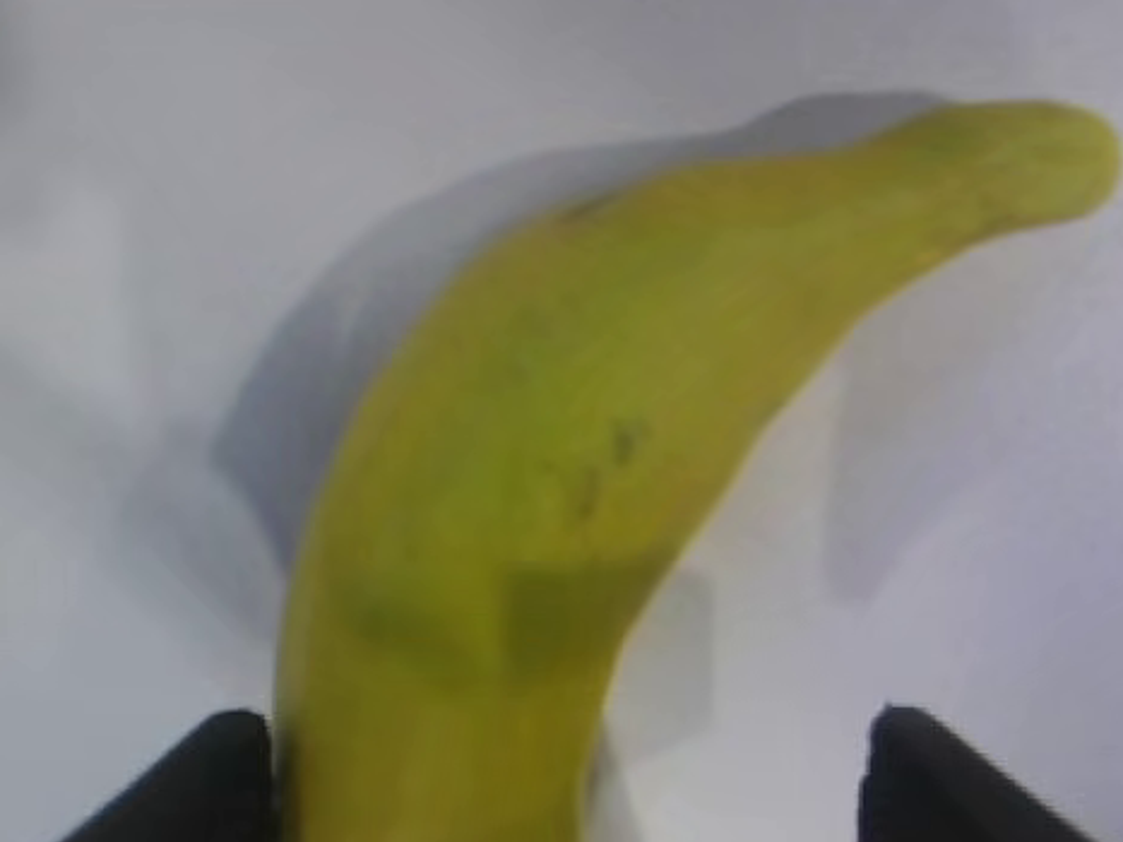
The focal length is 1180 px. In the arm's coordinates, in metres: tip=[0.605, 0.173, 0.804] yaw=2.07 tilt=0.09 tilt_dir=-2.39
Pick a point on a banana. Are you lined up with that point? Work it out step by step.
Banana: at (547, 571)
Where the gripper would land: (568, 794)
Error right in the image ≈ -0.002 m
Error up in the image ≈ 0.025 m
Image right, in the arm's axes = (cos(yaw), sin(yaw)) = (cos(2.07), sin(2.07)) = (-0.479, 0.878)
Image up, in the arm's axes = (-sin(yaw), cos(yaw)) = (-0.878, -0.479)
Move = error right * image right + error up * image up = -0.002 * (-0.479, 0.878) + 0.025 * (-0.878, -0.479) = (-0.021, -0.014) m
New position = tip + move = (0.605, 0.173) + (-0.021, -0.014) = (0.584, 0.159) m
Distance to move = sqrt((-0.021)^2 + (-0.014)^2) = 0.025 m
Lined up (within 0.02 m)? 0.025 >= 0.02, so no
